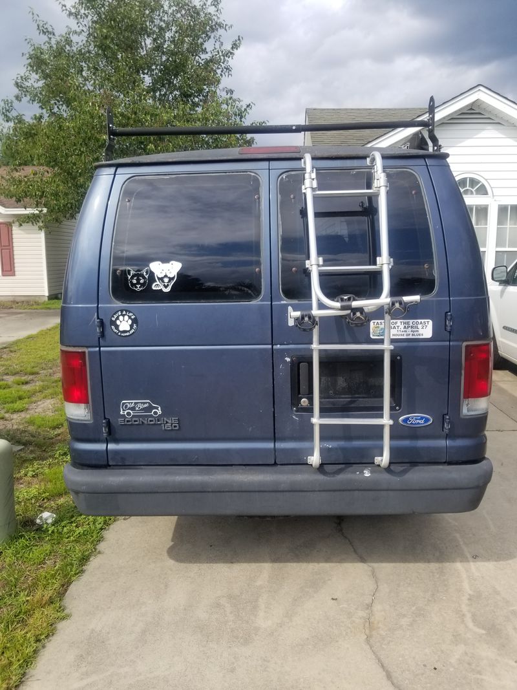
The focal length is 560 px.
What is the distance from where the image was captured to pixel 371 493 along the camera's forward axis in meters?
2.85

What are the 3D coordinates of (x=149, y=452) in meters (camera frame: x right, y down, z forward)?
(-0.57, 0.57, 2.95)

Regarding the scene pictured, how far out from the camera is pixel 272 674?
2436 millimetres

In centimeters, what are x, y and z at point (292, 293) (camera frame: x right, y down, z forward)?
(17, -26, 286)

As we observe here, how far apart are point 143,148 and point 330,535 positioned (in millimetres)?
10044

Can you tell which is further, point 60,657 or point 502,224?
point 502,224

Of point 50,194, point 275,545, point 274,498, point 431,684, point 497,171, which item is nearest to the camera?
point 431,684

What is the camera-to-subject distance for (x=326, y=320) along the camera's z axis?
9.20ft

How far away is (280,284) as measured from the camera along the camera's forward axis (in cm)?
286

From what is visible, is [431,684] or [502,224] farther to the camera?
[502,224]

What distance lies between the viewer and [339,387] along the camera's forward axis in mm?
2896

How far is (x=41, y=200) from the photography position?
580 inches

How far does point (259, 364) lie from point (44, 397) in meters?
4.90

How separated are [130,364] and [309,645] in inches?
63.4

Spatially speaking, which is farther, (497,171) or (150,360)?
(497,171)

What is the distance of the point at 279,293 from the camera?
2859 mm

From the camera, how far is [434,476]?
284cm

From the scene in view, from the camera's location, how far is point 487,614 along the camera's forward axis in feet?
9.27

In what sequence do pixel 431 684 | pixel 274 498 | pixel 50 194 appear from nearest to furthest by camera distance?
pixel 431 684, pixel 274 498, pixel 50 194

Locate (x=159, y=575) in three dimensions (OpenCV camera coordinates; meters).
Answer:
(-0.57, 1.33, 3.23)

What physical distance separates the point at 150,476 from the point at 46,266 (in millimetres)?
16915

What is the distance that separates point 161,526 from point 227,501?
115 cm

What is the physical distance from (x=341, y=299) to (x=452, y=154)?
893 cm
